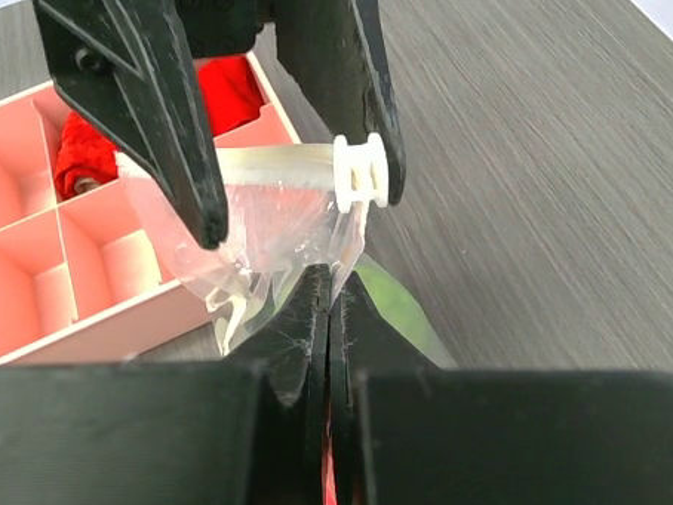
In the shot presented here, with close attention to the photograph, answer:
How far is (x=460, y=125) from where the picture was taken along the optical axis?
49.5 centimetres

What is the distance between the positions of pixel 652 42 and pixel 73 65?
52.3 centimetres

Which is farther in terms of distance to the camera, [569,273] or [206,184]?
[569,273]

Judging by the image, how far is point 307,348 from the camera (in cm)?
9.2

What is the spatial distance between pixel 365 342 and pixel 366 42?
7.2 centimetres

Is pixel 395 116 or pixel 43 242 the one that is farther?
pixel 43 242

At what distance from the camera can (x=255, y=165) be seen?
15.7 cm

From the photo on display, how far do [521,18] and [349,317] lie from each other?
530mm

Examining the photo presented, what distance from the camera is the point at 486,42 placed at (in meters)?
0.537

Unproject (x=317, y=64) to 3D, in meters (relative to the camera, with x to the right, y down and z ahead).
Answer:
(-0.005, -0.050, 0.152)

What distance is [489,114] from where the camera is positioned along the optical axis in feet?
1.625

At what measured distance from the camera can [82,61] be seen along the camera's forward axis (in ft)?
0.500

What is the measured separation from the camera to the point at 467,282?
1.401 feet

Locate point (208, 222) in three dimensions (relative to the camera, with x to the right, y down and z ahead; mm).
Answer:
(-27, -6, 121)

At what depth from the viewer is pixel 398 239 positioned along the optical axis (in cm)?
45.2

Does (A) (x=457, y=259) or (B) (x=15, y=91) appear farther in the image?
(B) (x=15, y=91)

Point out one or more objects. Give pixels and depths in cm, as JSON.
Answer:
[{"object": "white slider", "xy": [362, 169], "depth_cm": 13.7}]

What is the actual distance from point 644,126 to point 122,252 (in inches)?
17.36
